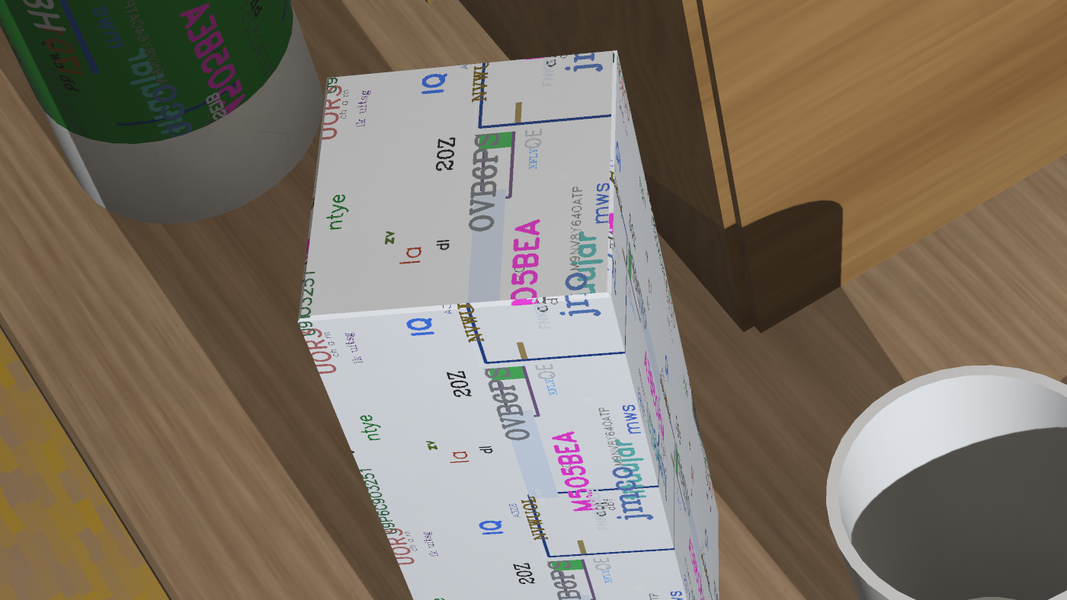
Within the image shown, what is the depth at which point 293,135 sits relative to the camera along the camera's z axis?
0.810 meters

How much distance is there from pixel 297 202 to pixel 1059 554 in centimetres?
28.6

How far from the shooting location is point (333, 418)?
75.1 cm

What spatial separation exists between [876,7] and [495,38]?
193 mm

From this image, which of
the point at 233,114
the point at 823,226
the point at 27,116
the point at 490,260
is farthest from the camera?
the point at 27,116

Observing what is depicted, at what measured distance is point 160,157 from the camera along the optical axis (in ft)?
2.577

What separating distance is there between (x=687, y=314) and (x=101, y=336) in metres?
0.187

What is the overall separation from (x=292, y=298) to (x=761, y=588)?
18.6 centimetres

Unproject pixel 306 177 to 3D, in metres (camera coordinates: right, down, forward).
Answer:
(-0.074, -0.040, 0.813)

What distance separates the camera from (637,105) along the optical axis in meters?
0.720

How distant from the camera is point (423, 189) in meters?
0.540

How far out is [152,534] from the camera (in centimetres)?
73.6

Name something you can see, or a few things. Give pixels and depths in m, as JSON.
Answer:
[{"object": "box", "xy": [507, 334], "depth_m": 0.525}]

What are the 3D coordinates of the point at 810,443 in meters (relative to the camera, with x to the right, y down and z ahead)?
(0.080, 0.041, 0.715)

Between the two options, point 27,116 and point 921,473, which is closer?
point 921,473

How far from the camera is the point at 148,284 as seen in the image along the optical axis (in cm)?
79.7

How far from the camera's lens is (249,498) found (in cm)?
73.8

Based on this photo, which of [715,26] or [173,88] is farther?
[173,88]
